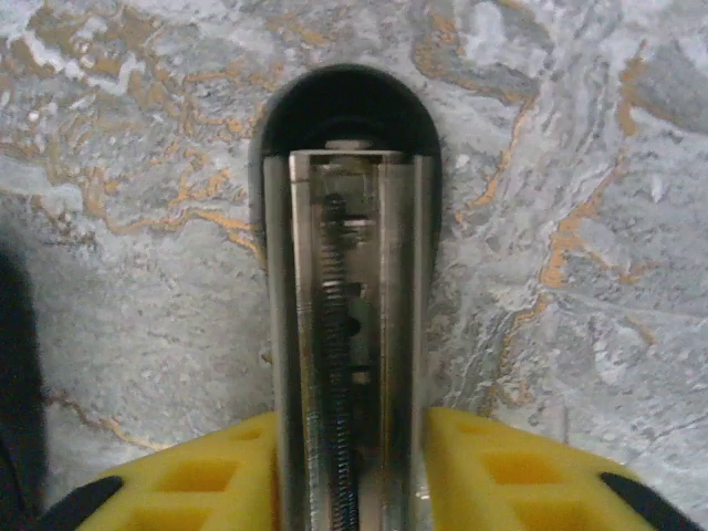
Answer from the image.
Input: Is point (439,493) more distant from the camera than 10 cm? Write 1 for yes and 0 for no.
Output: 0
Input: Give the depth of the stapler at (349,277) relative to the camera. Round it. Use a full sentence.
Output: The distance from the camera to the stapler at (349,277) is 7 cm.
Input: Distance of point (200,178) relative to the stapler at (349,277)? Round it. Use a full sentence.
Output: The vector from the stapler at (349,277) to point (200,178) has a length of 4 cm.
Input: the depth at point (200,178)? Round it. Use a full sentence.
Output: Measured from the camera, point (200,178) is 9 cm away.
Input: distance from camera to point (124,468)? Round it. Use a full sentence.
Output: Point (124,468) appears at a camera distance of 7 cm.
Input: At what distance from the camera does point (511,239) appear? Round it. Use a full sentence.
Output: The camera sees point (511,239) at a depth of 9 cm.
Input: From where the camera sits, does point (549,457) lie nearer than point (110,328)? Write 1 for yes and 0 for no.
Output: 1
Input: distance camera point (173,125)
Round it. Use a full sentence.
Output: Looking through the camera, point (173,125) is about 9 cm away.
